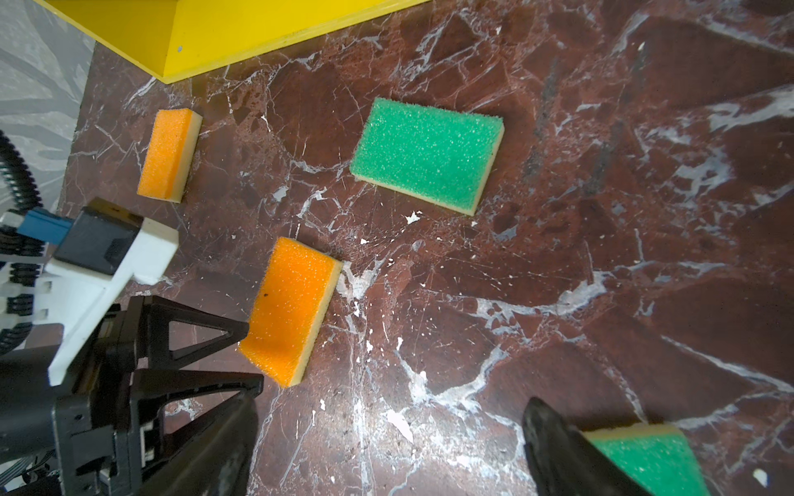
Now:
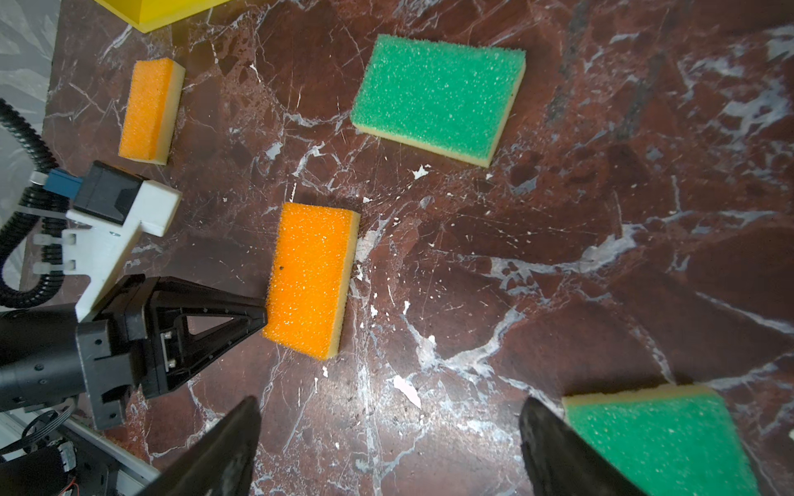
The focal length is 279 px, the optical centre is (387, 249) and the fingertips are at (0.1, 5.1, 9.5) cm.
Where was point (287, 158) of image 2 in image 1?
[292, 201]
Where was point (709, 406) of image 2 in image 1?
[674, 445]
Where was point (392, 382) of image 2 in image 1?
[386, 416]
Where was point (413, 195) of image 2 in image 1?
[406, 239]
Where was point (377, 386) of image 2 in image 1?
[371, 420]
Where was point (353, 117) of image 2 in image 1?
[352, 168]
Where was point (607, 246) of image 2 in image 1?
[581, 291]
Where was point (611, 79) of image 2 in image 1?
[578, 142]
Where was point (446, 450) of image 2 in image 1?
[437, 486]
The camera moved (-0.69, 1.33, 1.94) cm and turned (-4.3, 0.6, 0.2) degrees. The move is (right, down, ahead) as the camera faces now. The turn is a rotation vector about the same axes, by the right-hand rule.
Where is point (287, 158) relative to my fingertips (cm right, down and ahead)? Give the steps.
Same point in image 1: (292, 201)
Lens distortion: small, but non-square pixels can throw off triangulation
Depth by eye ≈ 27.6 cm
Right of the camera ≈ -9.9 cm
Down from the camera ≈ -8.4 cm
Offset = (right, down, depth) - fingertips = (-9.9, -8.4, 27.6) - (0.1, 5.1, 9.5) = (-10.0, -13.5, 18.1) cm
Between the fingers? no
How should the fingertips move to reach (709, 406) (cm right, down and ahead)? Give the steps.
Same point in image 1: (674, 445)
Lens distortion: small
Without the rotation = (674, 445) rotated by (4.3, -0.6, -0.2) degrees = (655, 413)
Parallax in x = 655 - 709 = -54 px
Pixels from centre = 655 - 387 = 268 px
Depth = (focal length · move right - pixels from centre · move ahead) / parallax = (279 · (-0.69) - 268 · 1.94) / (-54) = (-192.51 - 519.92) / (-54) = -712.43 / (-54) = 13.2 cm
Right of the camera ≈ 15.3 cm
Down from the camera ≈ 6.9 cm
Offset = (right, down, depth) - fingertips = (15.3, 6.9, 13.2) - (0.1, 5.1, 9.5) = (15.2, 1.8, 3.7) cm
Between the fingers? no
